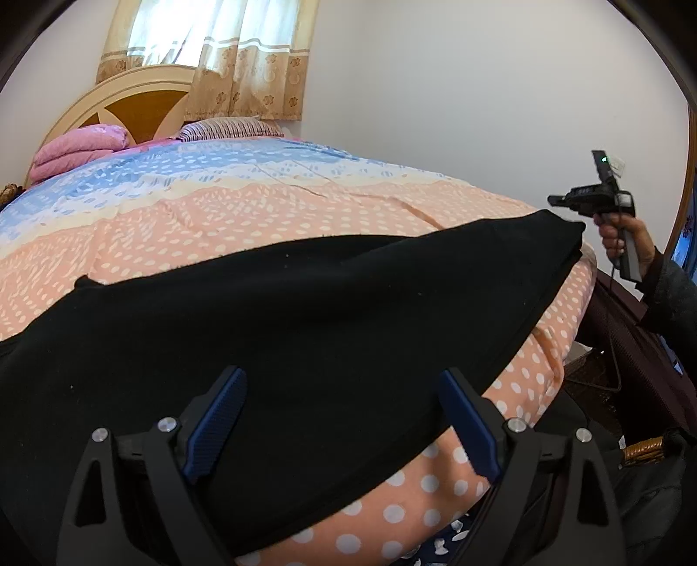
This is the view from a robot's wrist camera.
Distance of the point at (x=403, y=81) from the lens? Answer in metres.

1.34 m

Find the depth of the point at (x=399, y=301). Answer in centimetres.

16 cm

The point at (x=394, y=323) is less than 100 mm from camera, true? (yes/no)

no

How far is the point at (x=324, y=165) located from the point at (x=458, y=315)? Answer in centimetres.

59 cm

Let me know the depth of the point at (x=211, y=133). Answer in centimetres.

112 cm

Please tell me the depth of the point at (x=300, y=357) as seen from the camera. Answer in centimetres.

13 cm

